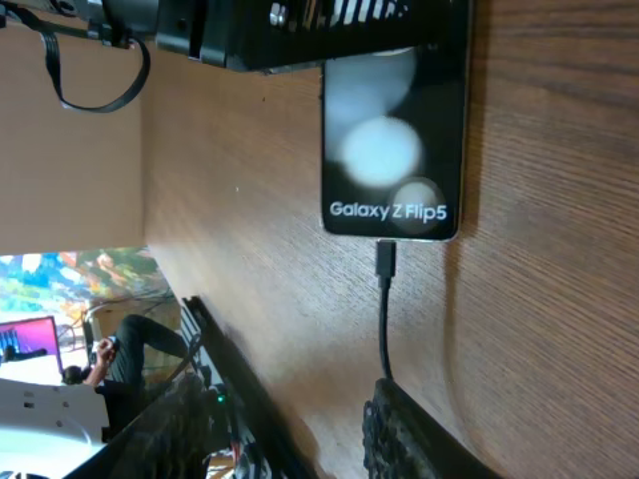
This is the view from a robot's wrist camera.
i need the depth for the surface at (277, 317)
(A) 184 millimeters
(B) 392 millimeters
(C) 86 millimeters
(B)
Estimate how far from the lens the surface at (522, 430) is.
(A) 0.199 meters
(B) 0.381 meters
(A)
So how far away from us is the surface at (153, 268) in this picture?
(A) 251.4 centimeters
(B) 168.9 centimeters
(A)
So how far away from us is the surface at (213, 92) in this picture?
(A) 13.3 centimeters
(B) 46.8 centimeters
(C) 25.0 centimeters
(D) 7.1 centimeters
(B)
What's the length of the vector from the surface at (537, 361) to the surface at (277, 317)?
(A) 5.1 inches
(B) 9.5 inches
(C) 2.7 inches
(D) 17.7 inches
(B)
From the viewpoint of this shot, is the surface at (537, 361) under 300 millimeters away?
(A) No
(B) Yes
(B)
